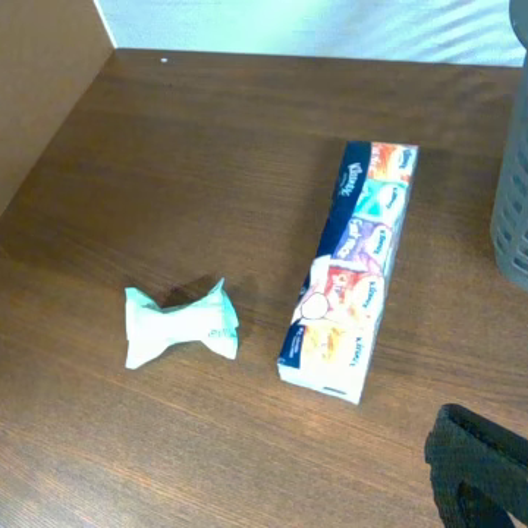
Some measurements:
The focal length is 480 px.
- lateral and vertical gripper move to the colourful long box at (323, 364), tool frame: Right by 105 mm, down by 181 mm.
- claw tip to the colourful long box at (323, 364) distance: 330 mm.
